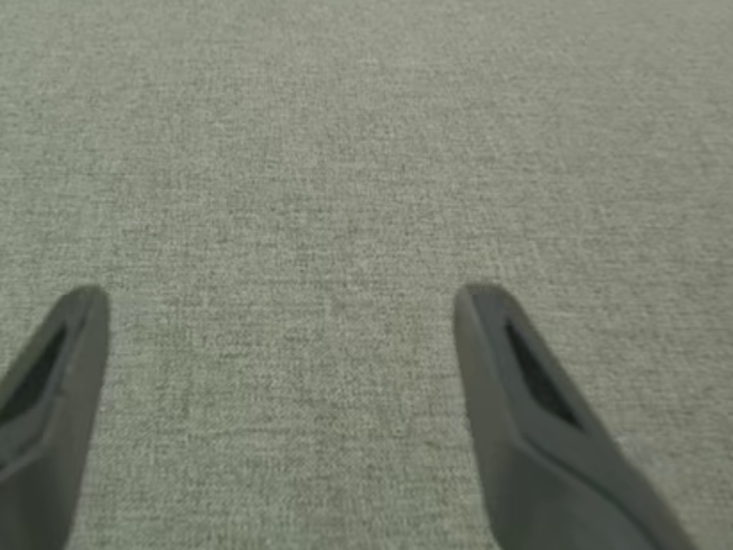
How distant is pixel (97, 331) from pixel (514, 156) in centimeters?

18.3

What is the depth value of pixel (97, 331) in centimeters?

9.8

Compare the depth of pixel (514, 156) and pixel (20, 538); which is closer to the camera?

pixel (20, 538)

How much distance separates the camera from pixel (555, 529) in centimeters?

7.9

